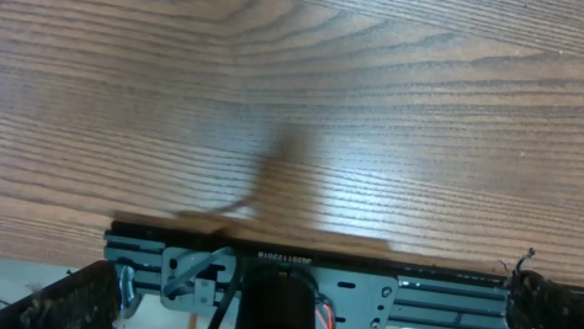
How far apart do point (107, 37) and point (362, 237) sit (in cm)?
25.8

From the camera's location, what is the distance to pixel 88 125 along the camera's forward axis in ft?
1.056

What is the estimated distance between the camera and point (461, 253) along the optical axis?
0.360m

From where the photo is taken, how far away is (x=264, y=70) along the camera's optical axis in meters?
0.295

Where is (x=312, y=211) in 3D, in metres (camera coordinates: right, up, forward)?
(0.018, -0.040, 0.347)

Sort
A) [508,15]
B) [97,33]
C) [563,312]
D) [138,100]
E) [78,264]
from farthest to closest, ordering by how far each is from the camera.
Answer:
[78,264]
[138,100]
[97,33]
[508,15]
[563,312]

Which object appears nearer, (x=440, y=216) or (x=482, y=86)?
(x=482, y=86)

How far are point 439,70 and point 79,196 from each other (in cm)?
31.1

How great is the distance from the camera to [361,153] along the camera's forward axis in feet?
1.050

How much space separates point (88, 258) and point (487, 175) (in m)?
0.361

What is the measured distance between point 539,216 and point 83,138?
38.9 centimetres

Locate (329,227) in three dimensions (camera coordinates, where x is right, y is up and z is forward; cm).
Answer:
(3.4, -5.5, 35.4)

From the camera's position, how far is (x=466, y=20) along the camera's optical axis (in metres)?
0.270

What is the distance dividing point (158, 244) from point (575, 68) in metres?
0.356

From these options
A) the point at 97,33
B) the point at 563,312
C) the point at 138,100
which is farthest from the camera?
the point at 138,100

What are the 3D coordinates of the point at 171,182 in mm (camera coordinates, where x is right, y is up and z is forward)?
(-99, -15, 341)

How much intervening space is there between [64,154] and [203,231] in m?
0.128

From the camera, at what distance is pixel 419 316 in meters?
0.371

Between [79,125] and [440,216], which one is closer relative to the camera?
[79,125]

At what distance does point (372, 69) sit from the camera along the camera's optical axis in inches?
11.40

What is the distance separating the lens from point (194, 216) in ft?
1.164

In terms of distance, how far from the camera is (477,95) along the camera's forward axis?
29.4 cm

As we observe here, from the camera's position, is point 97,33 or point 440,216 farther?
point 440,216
